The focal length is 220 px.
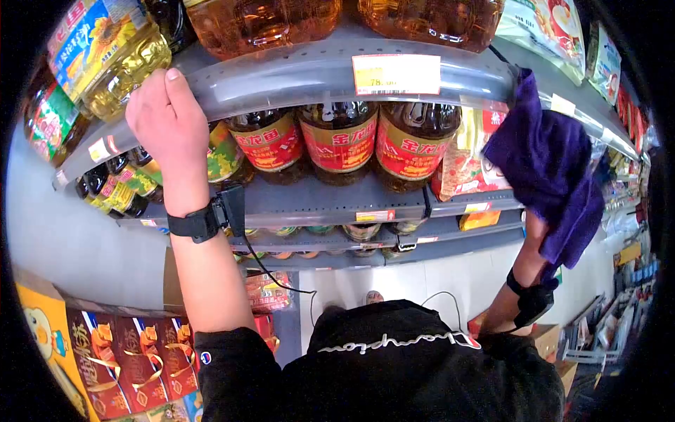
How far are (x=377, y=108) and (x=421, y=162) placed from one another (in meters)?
0.128

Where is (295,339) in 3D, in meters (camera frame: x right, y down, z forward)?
(-0.283, 0.957, 1.258)

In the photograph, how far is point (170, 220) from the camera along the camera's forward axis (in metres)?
0.188

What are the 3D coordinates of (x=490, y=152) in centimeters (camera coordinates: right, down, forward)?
(17.6, -5.6, 19.6)

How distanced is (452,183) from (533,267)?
317 millimetres

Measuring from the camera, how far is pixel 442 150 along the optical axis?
0.347 meters

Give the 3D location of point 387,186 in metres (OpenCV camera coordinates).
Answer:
(0.131, -0.040, 0.539)

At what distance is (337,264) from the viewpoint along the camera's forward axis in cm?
126.9

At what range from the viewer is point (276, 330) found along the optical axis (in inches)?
48.13

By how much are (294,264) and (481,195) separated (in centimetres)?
113.0

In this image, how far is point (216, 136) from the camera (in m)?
0.395

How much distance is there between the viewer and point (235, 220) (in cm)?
25.3

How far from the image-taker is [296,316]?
1284 mm

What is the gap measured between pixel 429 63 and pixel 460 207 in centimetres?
47.1

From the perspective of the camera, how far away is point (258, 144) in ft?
1.248

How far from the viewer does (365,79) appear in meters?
0.161
